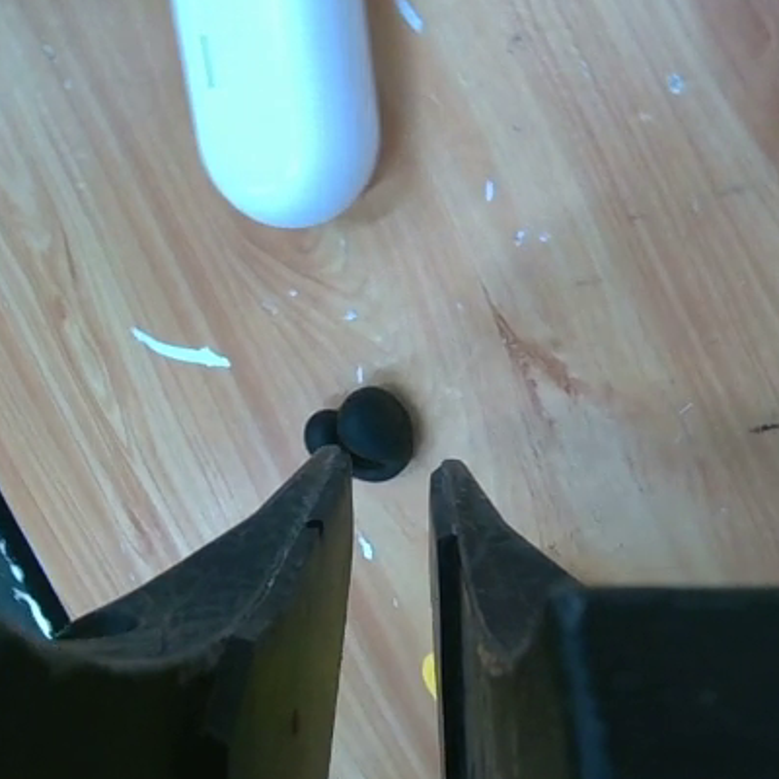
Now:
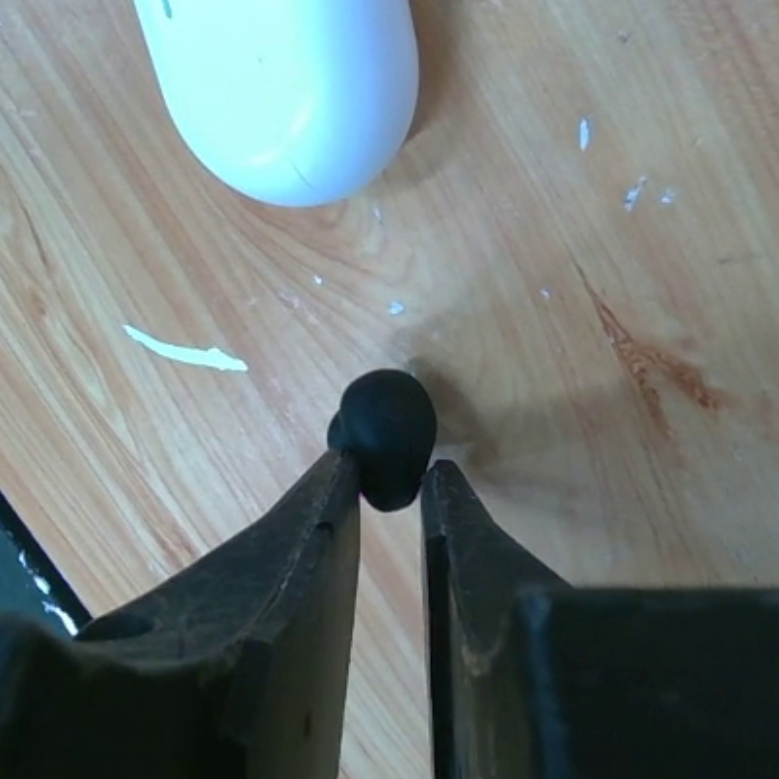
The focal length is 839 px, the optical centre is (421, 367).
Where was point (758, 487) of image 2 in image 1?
[605, 455]
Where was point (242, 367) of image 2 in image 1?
[226, 363]
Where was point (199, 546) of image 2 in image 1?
[170, 525]
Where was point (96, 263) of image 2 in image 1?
[116, 277]
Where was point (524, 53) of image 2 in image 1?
[452, 134]
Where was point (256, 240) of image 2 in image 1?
[249, 261]
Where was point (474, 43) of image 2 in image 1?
[418, 125]
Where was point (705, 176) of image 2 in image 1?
[568, 223]
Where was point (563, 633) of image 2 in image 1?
on the gripper
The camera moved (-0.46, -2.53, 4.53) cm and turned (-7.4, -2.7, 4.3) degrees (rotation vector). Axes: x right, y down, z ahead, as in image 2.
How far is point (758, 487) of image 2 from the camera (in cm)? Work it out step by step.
Same point in image 1: (605, 455)
Lens distortion: small
Without the rotation = (605, 455) rotated by (7.4, 2.7, -4.3) degrees = (648, 331)
Shift in y = 331 - 487 = -156 px
Pixels from centre = 331 - 367 = -36 px
Depth = (focal length * move down - pixels from centre * move ahead) / shift = (839 * (-2.53) - (-36) * 4.53) / (-156) = (-2122.67 - (-163.08)) / (-156) = -1959.59 / (-156) = 12.6 cm
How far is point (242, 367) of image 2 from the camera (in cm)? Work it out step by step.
Same point in image 1: (226, 363)
Lens distortion: small
Without the rotation = (226, 363) rotated by (7.4, 2.7, -4.3) degrees = (262, 268)
Shift in y = 268 - 367 = -99 px
Pixels from centre = 268 - 367 = -99 px
Depth = (focal length * move down - pixels from centre * move ahead) / shift = (839 * (-2.53) - (-99) * 4.53) / (-99) = (-2122.67 - (-448.47)) / (-99) = -1674.2 / (-99) = 16.9 cm
